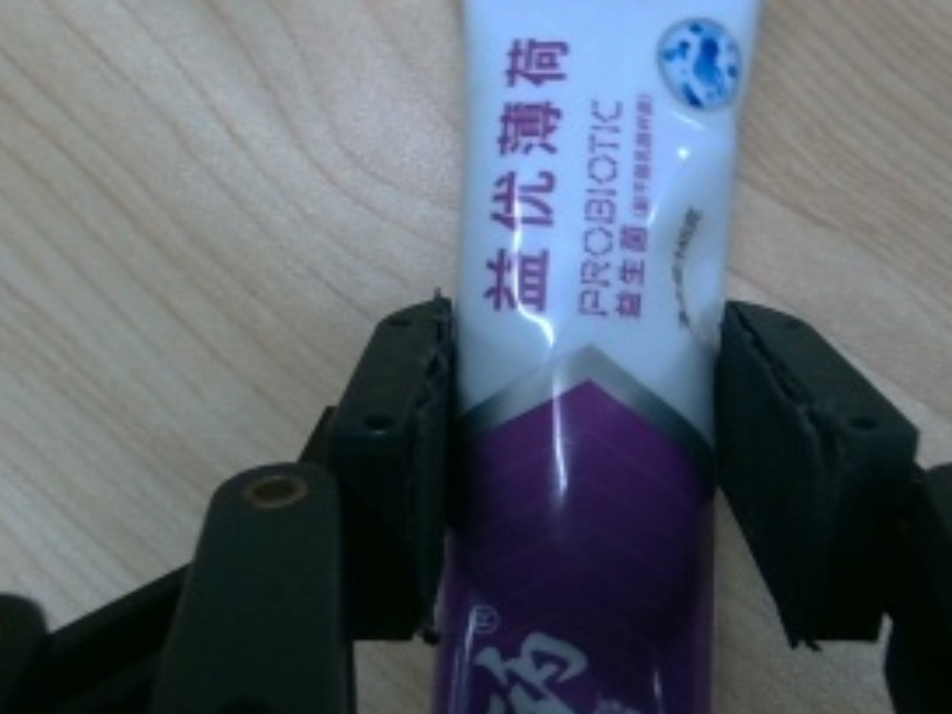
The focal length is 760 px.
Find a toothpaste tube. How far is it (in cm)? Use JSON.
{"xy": [610, 33], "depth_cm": 10.2}
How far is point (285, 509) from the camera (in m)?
0.064
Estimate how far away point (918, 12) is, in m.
0.119
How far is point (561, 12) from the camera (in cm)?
10.4
